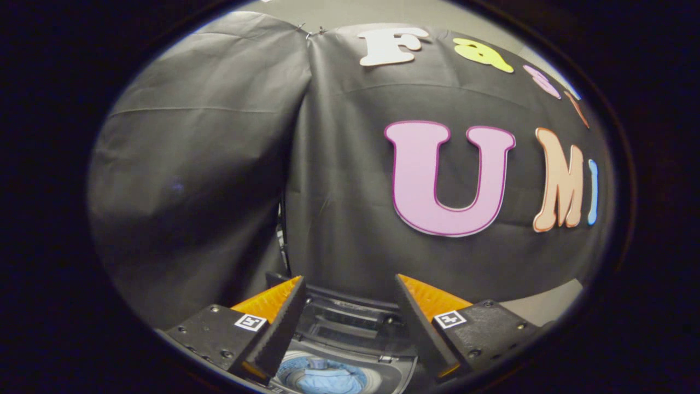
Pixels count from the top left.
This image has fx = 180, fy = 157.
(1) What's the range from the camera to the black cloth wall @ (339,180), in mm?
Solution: 441mm.
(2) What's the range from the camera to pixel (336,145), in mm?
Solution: 429mm.
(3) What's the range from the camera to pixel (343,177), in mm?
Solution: 438mm.
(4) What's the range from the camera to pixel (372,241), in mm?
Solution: 435mm.
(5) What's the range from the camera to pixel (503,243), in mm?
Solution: 309mm.
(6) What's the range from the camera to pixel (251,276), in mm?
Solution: 372mm.
